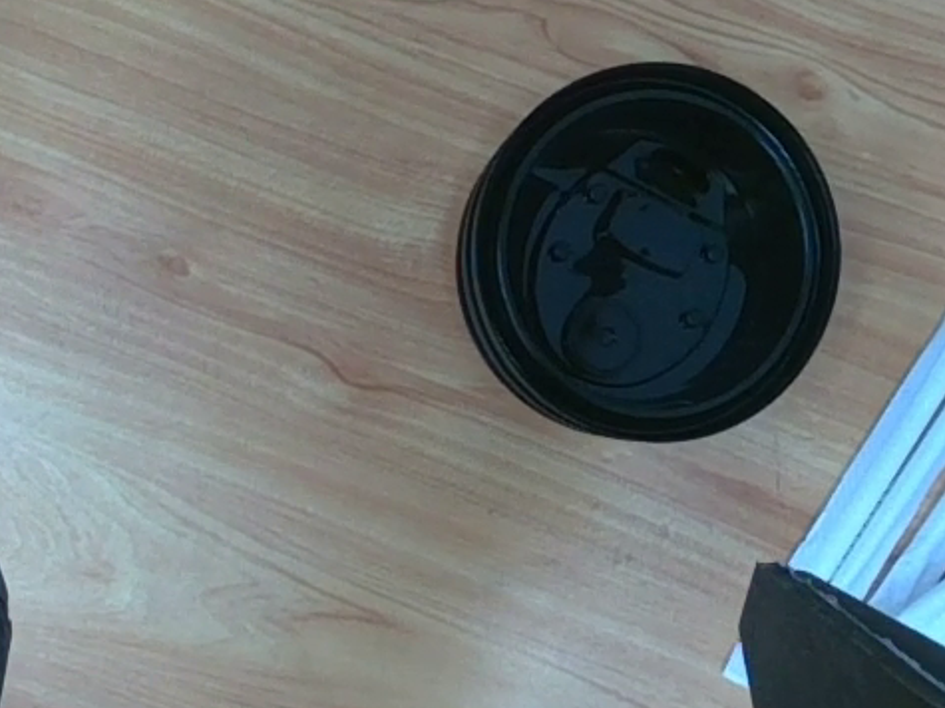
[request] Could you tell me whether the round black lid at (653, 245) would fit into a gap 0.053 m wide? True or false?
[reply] False
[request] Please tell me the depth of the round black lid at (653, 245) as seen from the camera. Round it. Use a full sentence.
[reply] The camera is separated from the round black lid at (653, 245) by 13 in.
